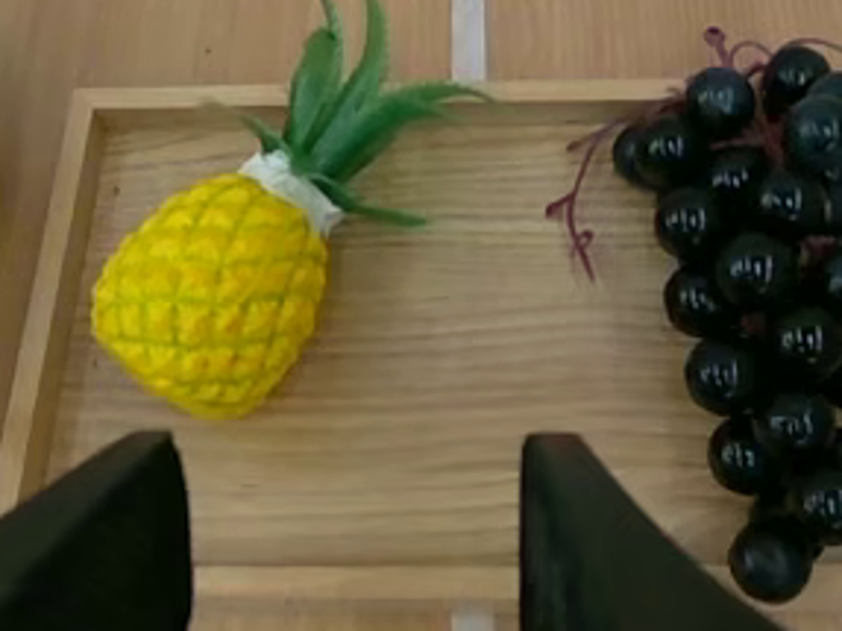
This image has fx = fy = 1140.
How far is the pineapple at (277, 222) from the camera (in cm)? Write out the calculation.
True size: about 10.6 cm
Endpoints: (156, 389), (383, 79)
Apparent size = sqrt((383 - 156)^2 + (389 - 79)^2) = 384 px
Depth = focal length * true size / apparent size = 1140 * 10.6 / 384 = 31.5 cm
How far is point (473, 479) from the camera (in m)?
0.32
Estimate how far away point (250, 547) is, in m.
0.32
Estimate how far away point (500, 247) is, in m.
0.36
